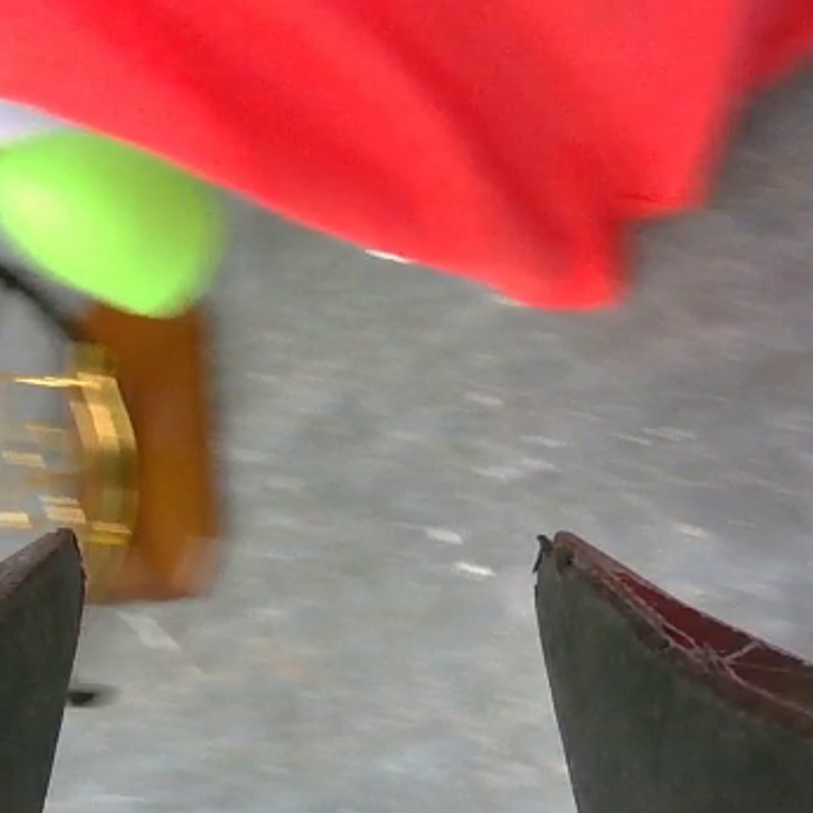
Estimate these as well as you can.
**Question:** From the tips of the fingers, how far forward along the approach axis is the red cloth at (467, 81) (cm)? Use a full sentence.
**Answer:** Looking down the gripper's axis, the fingertips are behind the red cloth at (467, 81) by 22.4 cm.

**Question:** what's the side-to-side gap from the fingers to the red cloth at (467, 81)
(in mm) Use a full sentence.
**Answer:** The TCP must translate sideways to align with the red cloth at (467, 81), by 55 mm right.

